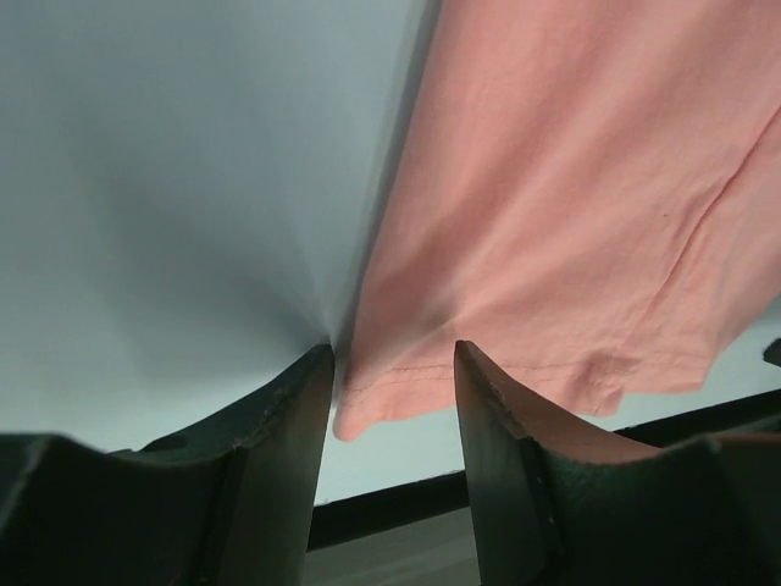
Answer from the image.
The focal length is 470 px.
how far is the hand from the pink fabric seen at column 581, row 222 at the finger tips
7.3 cm
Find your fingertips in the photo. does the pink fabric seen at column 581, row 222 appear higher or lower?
higher
